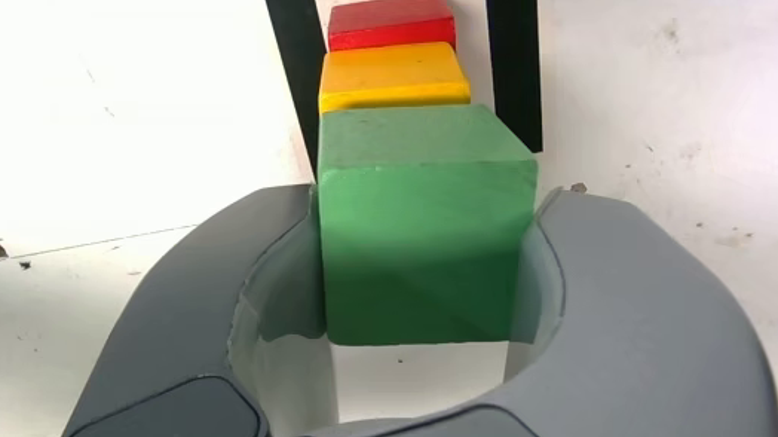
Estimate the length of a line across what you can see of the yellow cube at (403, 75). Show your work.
Real span ≈ 3.9 cm
Opposite edges: (320, 81), (462, 71)
Span in the image = sqrt((462 - 320)^2 + (81 - 71)^2) = 142 px
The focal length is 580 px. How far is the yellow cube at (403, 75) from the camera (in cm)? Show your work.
Distance from the camera = focal length * real span / span in the image = 580 * 3.9 / 142 = 15.9 cm
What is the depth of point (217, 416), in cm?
7.0
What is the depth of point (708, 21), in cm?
21.1
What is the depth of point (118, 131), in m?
0.25
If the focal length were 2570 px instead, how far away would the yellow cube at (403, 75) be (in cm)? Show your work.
Distance from the camera = focal length * real span / span in the image = 2570 * 3.9 / 142 = 70.6 cm
